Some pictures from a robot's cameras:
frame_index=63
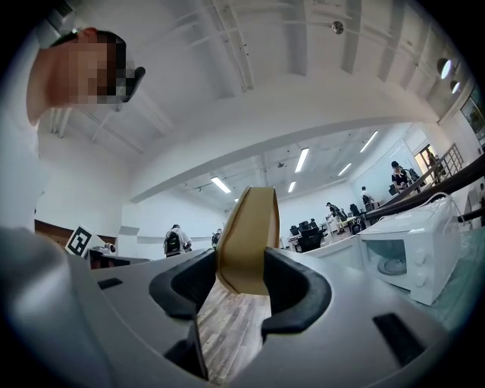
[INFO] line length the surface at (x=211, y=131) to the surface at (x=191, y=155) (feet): 1.5
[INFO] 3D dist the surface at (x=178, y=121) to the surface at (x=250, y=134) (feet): 5.3
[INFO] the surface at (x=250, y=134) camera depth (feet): 4.5
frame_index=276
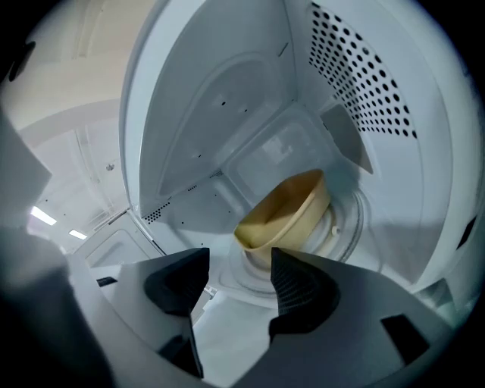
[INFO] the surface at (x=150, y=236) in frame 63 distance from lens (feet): 6.9
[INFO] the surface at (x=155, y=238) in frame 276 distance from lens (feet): 0.6
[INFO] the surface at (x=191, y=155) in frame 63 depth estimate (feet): 5.0
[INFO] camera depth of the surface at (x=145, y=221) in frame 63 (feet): 6.8
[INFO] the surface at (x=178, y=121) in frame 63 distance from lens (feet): 6.3
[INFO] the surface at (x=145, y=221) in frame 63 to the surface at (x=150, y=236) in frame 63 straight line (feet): 1.2
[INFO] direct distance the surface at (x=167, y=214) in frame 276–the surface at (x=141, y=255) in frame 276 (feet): 0.3
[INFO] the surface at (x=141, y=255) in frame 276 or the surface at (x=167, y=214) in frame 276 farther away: surface at (x=167, y=214) in frame 276
